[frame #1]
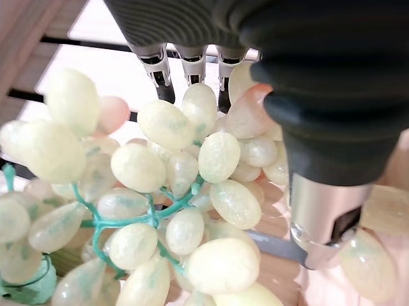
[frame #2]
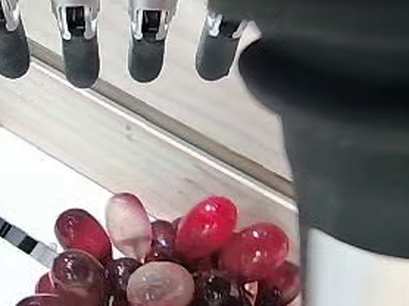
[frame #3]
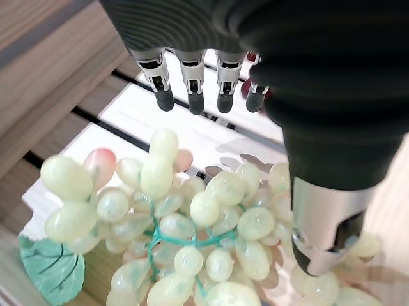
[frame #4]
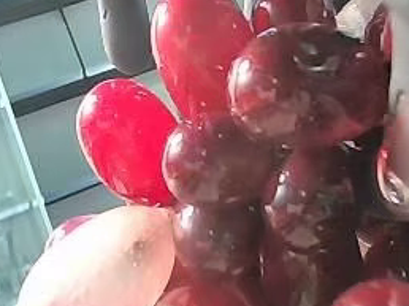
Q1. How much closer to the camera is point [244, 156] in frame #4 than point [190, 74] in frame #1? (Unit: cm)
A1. 4.4cm

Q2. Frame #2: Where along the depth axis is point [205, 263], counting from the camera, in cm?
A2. 23.1cm

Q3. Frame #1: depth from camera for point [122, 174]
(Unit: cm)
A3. 9.2cm

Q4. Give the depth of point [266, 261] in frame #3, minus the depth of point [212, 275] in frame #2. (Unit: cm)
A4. -4.4cm

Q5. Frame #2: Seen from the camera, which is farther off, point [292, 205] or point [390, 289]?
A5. point [292, 205]

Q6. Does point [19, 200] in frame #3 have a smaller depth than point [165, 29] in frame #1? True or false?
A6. false

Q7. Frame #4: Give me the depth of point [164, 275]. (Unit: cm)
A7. 10.7cm

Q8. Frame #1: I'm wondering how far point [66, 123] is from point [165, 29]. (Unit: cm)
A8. 6.9cm

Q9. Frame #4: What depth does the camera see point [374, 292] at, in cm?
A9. 8.0cm

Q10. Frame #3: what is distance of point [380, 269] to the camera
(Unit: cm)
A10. 14.6cm

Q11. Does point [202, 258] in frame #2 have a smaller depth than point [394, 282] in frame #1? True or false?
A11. false

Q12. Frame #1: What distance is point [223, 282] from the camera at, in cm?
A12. 8.2cm

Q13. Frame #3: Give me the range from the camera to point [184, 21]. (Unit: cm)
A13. 6.7cm

